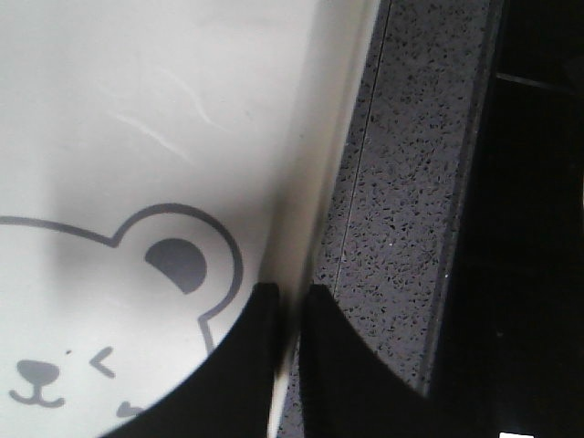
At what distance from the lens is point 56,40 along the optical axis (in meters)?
0.13

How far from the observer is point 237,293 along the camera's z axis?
13.2 cm

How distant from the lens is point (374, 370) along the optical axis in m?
0.08

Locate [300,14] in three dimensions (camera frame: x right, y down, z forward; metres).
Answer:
(0.002, -0.057, 0.138)

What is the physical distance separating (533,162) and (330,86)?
0.516 ft

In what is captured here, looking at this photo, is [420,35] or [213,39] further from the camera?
[420,35]

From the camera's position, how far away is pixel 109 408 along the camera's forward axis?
0.14 m

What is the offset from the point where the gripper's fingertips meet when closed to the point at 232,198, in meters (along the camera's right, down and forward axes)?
(-0.018, -0.031, 0.012)

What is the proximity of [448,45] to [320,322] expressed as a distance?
20.2 centimetres

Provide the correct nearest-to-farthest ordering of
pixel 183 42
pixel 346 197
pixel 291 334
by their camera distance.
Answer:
pixel 291 334 < pixel 183 42 < pixel 346 197

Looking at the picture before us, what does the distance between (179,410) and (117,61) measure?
0.336ft

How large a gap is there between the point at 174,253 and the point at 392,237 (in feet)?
0.47

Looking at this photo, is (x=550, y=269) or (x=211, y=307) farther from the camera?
(x=550, y=269)

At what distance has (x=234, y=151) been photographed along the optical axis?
0.442 feet

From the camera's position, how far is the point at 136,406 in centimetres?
13.7

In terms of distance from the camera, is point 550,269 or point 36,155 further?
point 550,269

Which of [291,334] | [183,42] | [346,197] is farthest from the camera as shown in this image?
[346,197]

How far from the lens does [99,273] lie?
128 mm

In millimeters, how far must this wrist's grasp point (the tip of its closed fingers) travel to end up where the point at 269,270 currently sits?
18

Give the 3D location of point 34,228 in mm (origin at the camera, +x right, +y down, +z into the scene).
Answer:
(-71, 7, 125)

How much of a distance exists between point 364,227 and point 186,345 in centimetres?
13.2

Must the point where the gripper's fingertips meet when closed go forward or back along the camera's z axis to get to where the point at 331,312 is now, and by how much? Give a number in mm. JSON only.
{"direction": "back", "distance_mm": 21}

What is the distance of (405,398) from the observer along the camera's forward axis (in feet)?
0.23

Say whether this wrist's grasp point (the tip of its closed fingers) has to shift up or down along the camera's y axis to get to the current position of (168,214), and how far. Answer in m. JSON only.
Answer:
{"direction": "up", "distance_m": 0.027}

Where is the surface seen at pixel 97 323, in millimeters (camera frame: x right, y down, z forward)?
(-56, 35, 131)

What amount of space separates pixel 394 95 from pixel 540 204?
0.318ft

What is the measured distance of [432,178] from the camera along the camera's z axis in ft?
0.80
